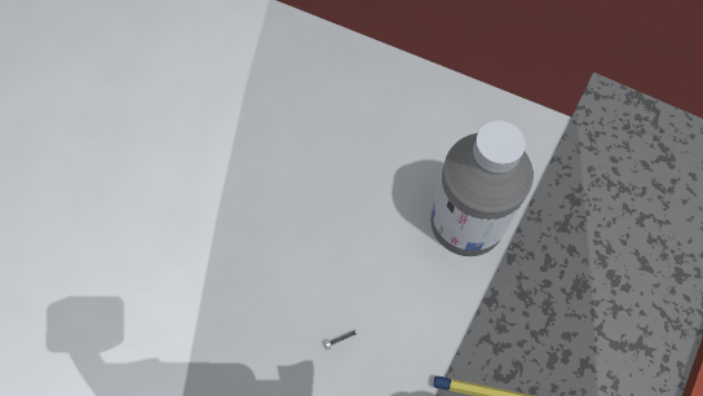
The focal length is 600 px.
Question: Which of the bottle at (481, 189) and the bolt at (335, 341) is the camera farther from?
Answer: bolt

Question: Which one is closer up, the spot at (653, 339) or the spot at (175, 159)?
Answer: spot at (653, 339)

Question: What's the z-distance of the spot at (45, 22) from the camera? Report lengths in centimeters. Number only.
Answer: 57.9

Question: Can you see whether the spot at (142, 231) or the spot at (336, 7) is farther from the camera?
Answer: spot at (336, 7)

